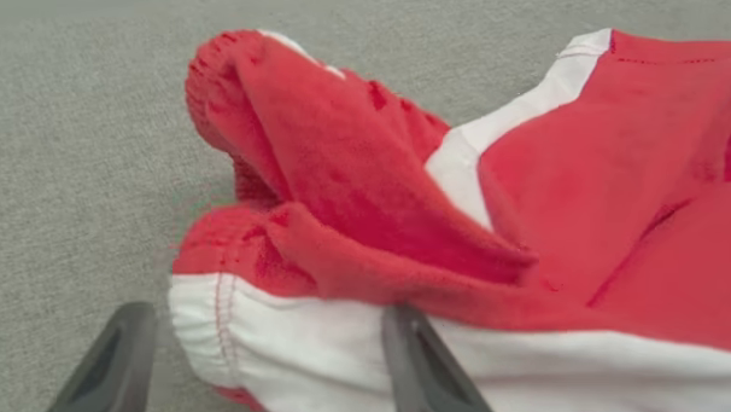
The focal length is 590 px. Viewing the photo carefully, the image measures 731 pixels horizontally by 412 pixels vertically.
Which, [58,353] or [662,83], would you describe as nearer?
[58,353]

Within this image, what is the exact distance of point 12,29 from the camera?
276 millimetres

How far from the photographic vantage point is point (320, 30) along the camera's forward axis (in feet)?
0.97

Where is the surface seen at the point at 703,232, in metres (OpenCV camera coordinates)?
(0.103, 0.009, 0.194)

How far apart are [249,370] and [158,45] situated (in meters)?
0.21

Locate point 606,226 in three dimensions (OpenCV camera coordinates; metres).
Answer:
(0.063, 0.006, 0.164)

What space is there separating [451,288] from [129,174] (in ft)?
0.49

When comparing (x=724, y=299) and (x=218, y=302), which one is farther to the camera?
(x=724, y=299)

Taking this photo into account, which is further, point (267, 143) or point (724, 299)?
point (724, 299)

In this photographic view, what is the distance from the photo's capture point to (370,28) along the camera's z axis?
30.0 centimetres

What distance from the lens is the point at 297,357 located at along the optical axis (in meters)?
0.10

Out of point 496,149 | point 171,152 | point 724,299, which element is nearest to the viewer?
point 724,299

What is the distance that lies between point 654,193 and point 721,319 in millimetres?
39

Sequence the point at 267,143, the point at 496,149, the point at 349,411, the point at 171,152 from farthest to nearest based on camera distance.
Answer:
the point at 171,152, the point at 496,149, the point at 267,143, the point at 349,411

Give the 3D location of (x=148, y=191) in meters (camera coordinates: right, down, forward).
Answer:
(-0.077, -0.005, 0.206)

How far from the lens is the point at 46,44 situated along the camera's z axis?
269 millimetres

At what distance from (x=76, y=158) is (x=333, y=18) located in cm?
14.9

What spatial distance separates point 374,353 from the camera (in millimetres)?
106

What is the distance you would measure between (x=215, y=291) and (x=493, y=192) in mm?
73

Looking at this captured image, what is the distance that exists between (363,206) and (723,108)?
158mm

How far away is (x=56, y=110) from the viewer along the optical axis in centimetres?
23.3

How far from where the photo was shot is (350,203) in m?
0.12

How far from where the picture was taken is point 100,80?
25.0 cm
